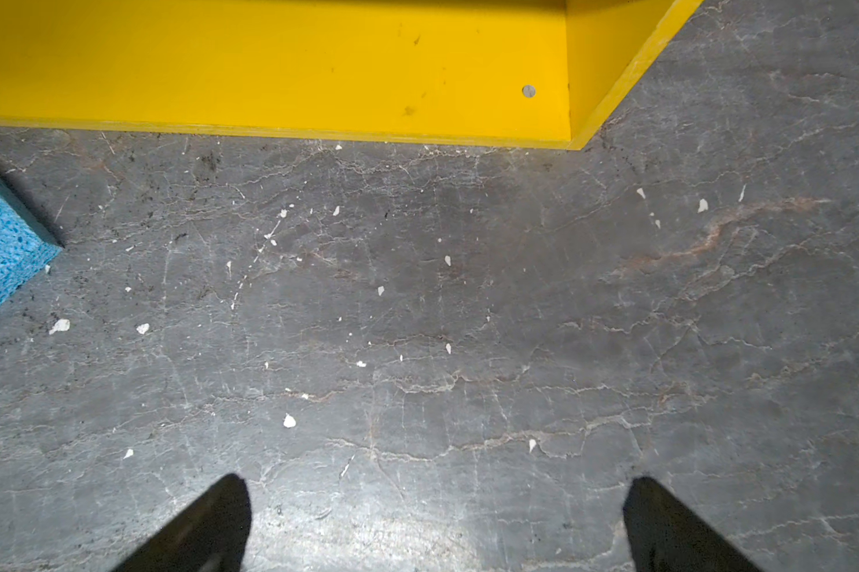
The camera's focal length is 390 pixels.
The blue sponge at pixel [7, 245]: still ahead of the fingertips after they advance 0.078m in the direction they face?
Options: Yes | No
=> Yes
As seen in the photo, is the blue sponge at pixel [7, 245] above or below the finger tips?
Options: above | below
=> above
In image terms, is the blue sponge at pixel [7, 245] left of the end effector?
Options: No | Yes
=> Yes
